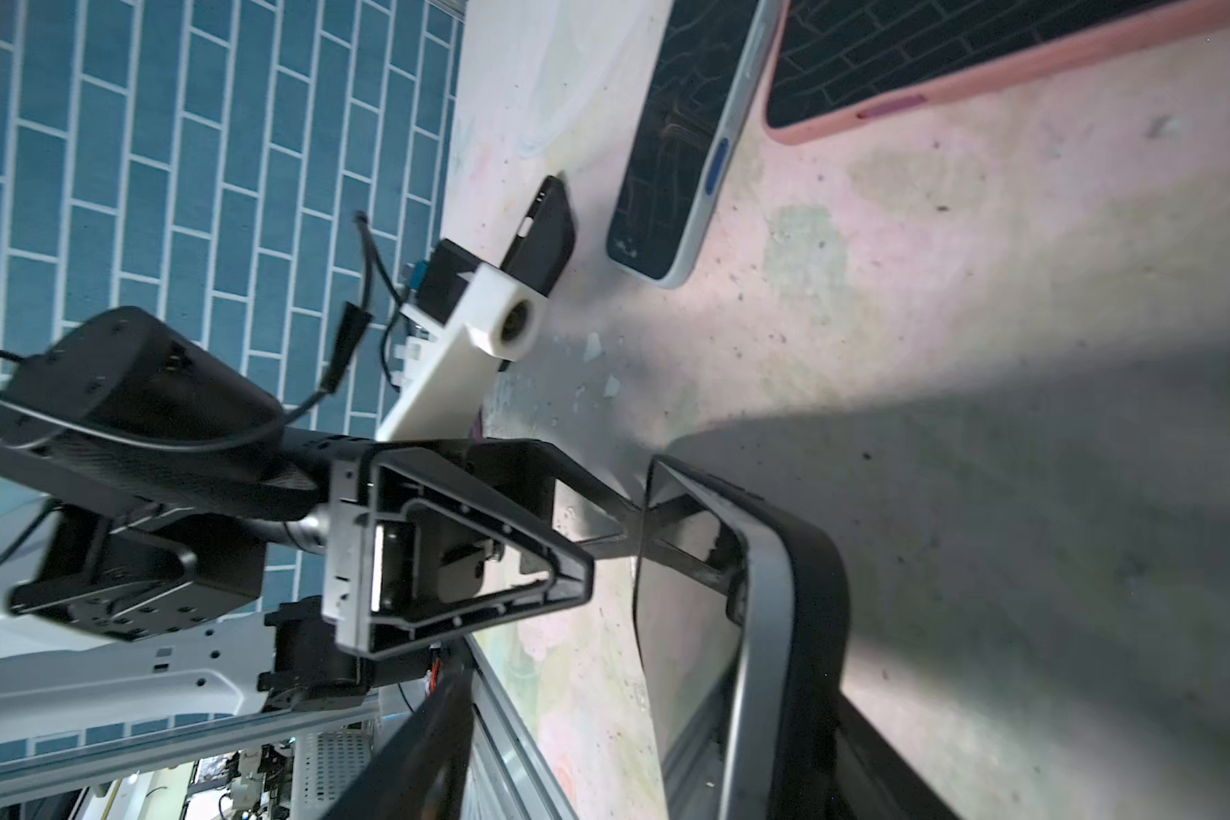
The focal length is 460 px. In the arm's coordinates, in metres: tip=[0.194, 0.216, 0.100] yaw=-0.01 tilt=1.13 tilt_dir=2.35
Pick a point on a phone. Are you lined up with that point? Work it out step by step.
Phone: pixel (720, 35)
Where the gripper would land if lowered vertically: (856, 640)
Offset right in the image ≈ -0.020 m
Offset up in the image ≈ 0.226 m
Image right, in the arm's axes = (cos(yaw), sin(yaw)) = (cos(-0.01), sin(-0.01)) = (1.000, -0.010)
Image up, in the arm's axes = (-sin(yaw), cos(yaw)) = (0.010, 1.000)
Move = offset right × image right + offset up × image up = -0.020 × (1.000, -0.010) + 0.226 × (0.010, 1.000) = (-0.018, 0.226) m
Target = tip + move = (0.194, 0.216) + (-0.018, 0.226) = (0.176, 0.442) m
Length of the move = √((-0.018)² + 0.226²) = 0.227 m
Lined up (within 0.02 m)? 0.227 ≥ 0.02, so no
